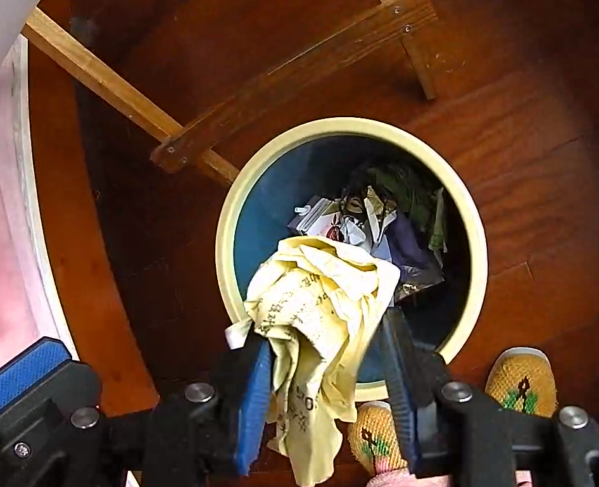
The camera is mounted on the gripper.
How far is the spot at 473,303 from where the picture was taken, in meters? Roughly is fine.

0.31 m from the camera.

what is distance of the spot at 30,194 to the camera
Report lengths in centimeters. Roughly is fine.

That's 54 cm.

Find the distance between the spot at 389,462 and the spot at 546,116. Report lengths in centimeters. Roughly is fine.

59 cm or so.

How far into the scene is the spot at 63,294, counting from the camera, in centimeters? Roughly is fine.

That's 55 cm.

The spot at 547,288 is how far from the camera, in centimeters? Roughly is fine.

Roughly 51 cm from the viewpoint.

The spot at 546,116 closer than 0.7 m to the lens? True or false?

True.

